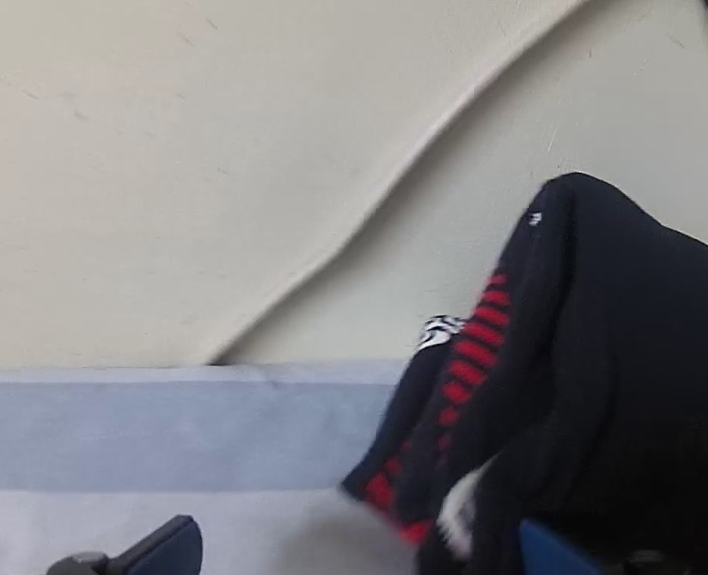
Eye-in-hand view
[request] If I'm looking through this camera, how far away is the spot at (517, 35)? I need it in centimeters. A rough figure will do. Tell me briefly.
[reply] The depth of the spot at (517, 35) is 20 cm.
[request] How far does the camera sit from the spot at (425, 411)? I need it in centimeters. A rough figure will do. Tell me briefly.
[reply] The distance from the camera to the spot at (425, 411) is 19 cm.
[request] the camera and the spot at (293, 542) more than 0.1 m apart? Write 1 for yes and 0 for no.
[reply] 1
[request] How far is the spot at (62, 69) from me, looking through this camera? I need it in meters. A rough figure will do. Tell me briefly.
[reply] Relative to the camera, the spot at (62, 69) sits at a depth of 0.17 m.
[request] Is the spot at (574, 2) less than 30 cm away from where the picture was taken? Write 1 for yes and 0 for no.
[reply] 1
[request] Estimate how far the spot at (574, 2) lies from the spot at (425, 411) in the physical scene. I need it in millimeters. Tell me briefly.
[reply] The Euclidean distance from the spot at (425, 411) to the spot at (574, 2) measures 172 mm.
